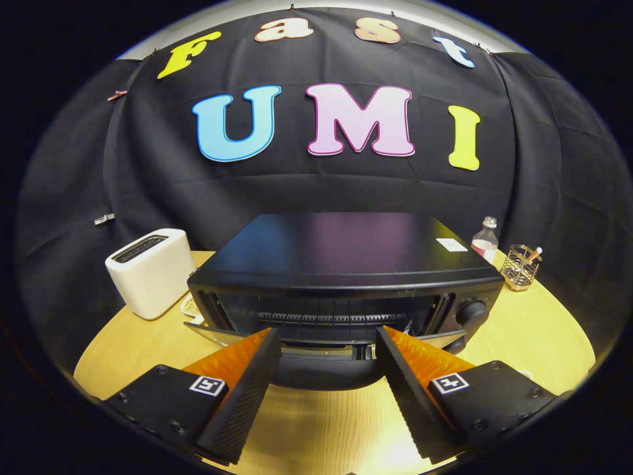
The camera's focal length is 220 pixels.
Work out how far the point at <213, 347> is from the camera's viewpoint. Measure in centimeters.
29.5 centimeters, roughly.
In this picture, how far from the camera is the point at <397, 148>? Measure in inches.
It's about 25.4 inches away.
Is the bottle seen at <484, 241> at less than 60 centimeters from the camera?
yes
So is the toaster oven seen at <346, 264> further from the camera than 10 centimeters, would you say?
yes
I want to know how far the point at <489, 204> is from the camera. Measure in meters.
It's 0.715 meters away.
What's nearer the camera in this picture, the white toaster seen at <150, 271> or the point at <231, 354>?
The closer one is the point at <231, 354>.
